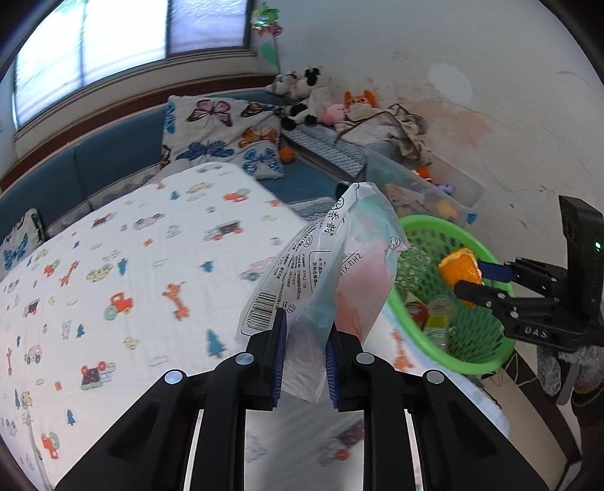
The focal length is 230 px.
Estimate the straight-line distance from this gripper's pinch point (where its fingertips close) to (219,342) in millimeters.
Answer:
113

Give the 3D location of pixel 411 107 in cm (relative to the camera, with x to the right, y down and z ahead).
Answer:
(46.6, -63.3, 74.8)

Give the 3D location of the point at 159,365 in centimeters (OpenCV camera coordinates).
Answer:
(-13.5, 10.3, 17.4)

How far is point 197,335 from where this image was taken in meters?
0.201

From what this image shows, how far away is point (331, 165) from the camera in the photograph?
98.2 cm

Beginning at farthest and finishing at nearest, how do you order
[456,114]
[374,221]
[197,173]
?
[456,114], [197,173], [374,221]

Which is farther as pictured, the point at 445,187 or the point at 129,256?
the point at 445,187

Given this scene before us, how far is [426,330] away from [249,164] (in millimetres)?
911

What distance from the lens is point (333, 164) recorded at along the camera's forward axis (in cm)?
96.3

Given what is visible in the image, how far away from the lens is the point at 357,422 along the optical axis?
0.159m

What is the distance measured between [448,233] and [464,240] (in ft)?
0.121

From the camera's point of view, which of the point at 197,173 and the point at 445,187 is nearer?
the point at 197,173

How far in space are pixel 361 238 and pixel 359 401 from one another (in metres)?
0.073

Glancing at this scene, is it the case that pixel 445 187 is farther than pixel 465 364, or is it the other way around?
pixel 445 187

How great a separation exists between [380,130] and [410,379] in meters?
0.985

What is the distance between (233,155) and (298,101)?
50.0 cm

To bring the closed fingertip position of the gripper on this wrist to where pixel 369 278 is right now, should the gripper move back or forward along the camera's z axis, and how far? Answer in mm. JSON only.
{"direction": "back", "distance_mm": 23}

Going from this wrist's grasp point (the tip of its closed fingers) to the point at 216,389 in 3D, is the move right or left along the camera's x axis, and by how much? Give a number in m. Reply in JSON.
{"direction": "left", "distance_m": 0.024}

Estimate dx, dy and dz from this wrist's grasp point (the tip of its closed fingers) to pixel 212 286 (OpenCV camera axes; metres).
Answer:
(-0.098, -0.003, 0.111)

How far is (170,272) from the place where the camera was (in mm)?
248

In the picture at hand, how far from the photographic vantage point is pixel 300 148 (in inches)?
43.74

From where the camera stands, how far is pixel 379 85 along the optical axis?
0.803 metres

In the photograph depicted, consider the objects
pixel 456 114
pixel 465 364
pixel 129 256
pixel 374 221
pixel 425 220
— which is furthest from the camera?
pixel 456 114

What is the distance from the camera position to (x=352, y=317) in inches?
4.37

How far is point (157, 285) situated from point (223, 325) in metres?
0.099

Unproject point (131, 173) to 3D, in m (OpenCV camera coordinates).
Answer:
(-0.789, -0.388, 0.820)

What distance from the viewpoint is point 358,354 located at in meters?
0.075
